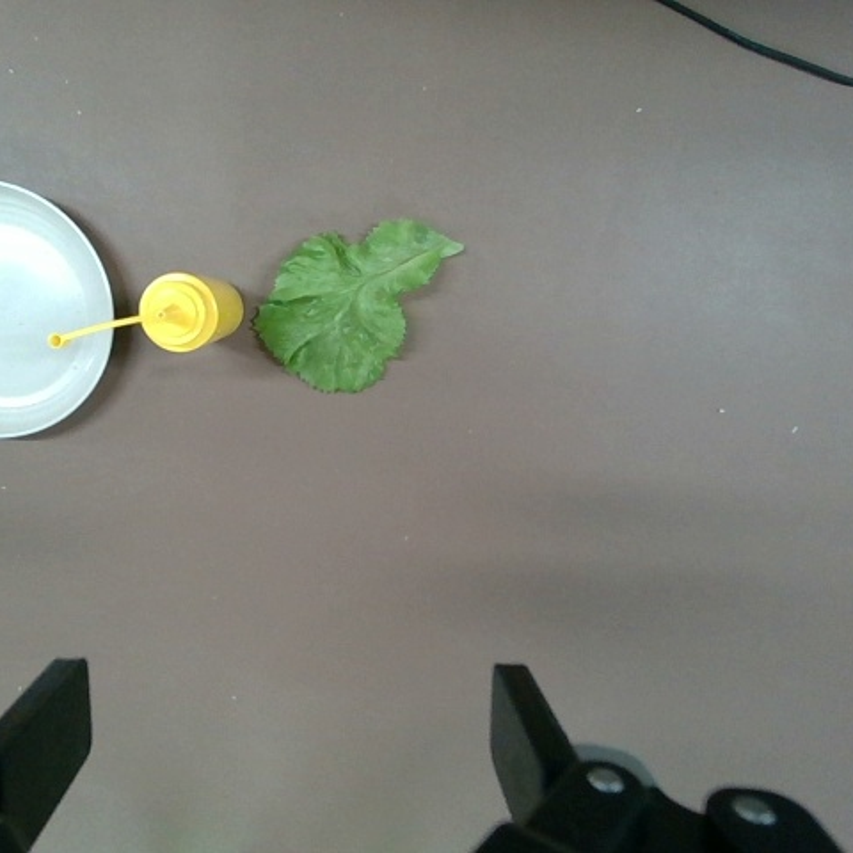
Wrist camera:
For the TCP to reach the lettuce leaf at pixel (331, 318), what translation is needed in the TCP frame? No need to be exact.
Right: 6 mm, up: 102 mm, forward: 392 mm

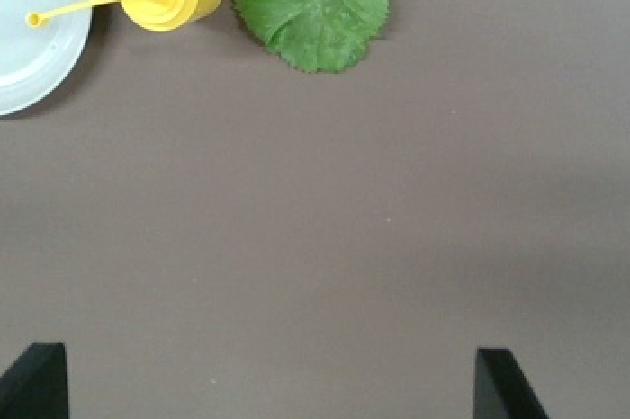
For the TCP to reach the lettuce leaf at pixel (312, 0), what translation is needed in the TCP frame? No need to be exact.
Right: 6 mm, up: 101 mm, forward: 393 mm

